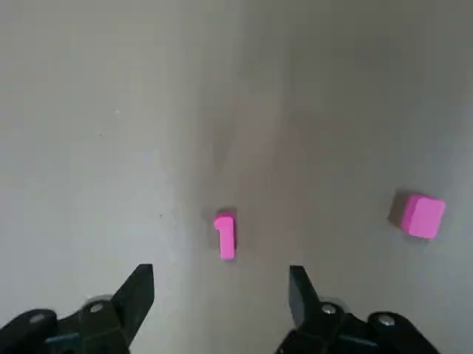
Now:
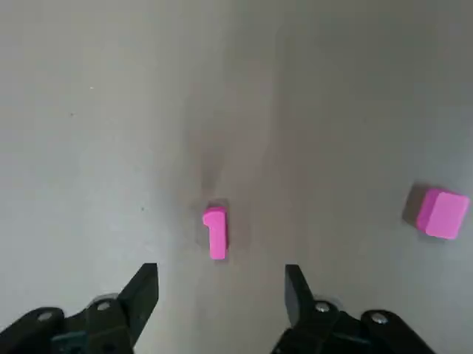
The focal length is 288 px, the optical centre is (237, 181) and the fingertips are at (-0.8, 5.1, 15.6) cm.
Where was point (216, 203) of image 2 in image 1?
[226, 210]
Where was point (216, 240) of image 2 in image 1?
[226, 243]
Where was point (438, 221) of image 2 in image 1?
[420, 223]
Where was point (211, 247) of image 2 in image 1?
[221, 249]
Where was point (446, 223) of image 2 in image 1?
[426, 224]
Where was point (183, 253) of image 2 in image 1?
[196, 255]
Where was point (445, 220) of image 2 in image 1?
[425, 222]
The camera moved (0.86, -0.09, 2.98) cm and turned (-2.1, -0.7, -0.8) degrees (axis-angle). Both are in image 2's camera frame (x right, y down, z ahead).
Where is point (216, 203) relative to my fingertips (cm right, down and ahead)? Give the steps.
In image 1: (226, 210)
Lens distortion: small
With the camera's turn undone = (226, 210) rotated by (2.1, 0.7, 0.8) degrees = (229, 199)
Shift in x = 229 - 216 = 13 px
Pixels from centre = 229 - 237 = -8 px
Depth = (focal length * move right - pixels from centre * move ahead) / shift = (288 * 0.86 - (-8) * 2.98) / 13 = (247.68 - (-23.84)) / 13 = 271.52 / 13 = 20.9 cm
Right of the camera = (x - centre x) * depth / focal length = (216 - 237) * 20.9 / 288 = -1.5 cm
Down from the camera = (y - centre y) * depth / focal length = (203 - 181) * 20.9 / 288 = 1.6 cm
From the fingertips = (right, down, depth) - fingertips = (-1.5, 1.6, 20.9) - (-0.8, 5.1, 15.6) = (-0.7, -3.5, 5.3) cm
Is that point where the fingertips would close? no
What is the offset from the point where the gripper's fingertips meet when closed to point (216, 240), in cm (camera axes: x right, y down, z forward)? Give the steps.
In image 1: (226, 243)
Lens distortion: small
With the camera's turn undone = (226, 243) rotated by (2.1, 0.7, 0.8) degrees = (229, 232)
Shift in x = 229 - 216 = 13 px
Pixels from centre = 229 - 237 = -8 px
Depth = (focal length * move right - pixels from centre * move ahead) / shift = (288 * 0.86 - (-8) * 2.98) / 13 = (247.68 - (-23.84)) / 13 = 271.52 / 13 = 20.9 cm
Right of the camera = (x - centre x) * depth / focal length = (216 - 237) * 20.9 / 288 = -1.5 cm
Down from the camera = (y - centre y) * depth / focal length = (240 - 181) * 20.9 / 288 = 4.3 cm
From the fingertips = (right, down, depth) - fingertips = (-1.5, 4.3, 20.9) - (-0.8, 5.1, 15.6) = (-0.7, -0.8, 5.3) cm
Is that point where the fingertips would close? no
